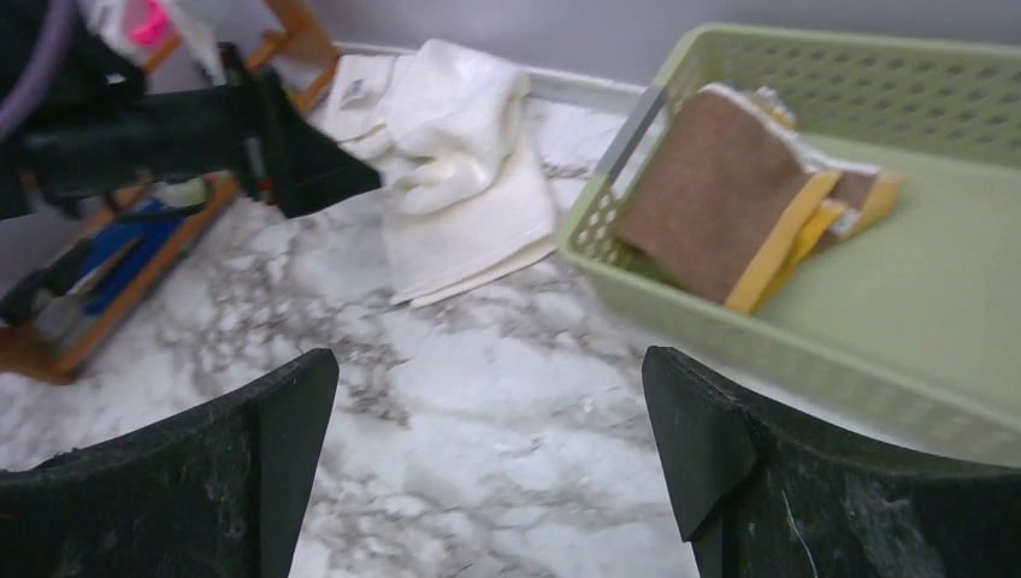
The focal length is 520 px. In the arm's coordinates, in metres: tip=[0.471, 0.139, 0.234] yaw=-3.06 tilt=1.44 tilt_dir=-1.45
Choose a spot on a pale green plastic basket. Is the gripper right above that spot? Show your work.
Pale green plastic basket: at (884, 336)
Going straight down, the gripper lands at: (619, 495)
Error right in the image ≈ 0.171 m
Error up in the image ≈ 0.075 m
Image right, in the arm's axes = (cos(yaw), sin(yaw)) = (cos(-3.06), sin(-3.06)) = (-0.997, -0.082)
Image up, in the arm's axes = (-sin(yaw), cos(yaw)) = (0.082, -0.997)
Move = error right · image right + error up · image up = 0.171 · (-0.997, -0.082) + 0.075 · (0.082, -0.997) = (-0.164, -0.089) m
New position = tip + move = (0.471, 0.139) + (-0.164, -0.089) = (0.307, 0.050) m
Distance to move = √((-0.164)² + (-0.089)²) = 0.187 m
Lined up (within 0.02 m)? 0.187 ≥ 0.02, so no
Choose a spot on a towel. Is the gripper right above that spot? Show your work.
Towel: at (423, 107)
Going straight down, the gripper lands at: (619, 495)
Error right in the image ≈ -0.136 m
Error up in the image ≈ 0.351 m
Image right, in the arm's axes = (cos(yaw), sin(yaw)) = (cos(-3.06), sin(-3.06)) = (-0.997, -0.082)
Image up, in the arm's axes = (-sin(yaw), cos(yaw)) = (0.082, -0.997)
Move = error right · image right + error up · image up = -0.136 · (-0.997, -0.082) + 0.351 · (0.082, -0.997) = (0.164, -0.339) m
New position = tip + move = (0.471, 0.139) + (0.164, -0.339) = (0.635, -0.200) m
Distance to move = √(0.164² + (-0.339)²) = 0.377 m
Lined up (within 0.02 m)? 0.377 ≥ 0.02, so no
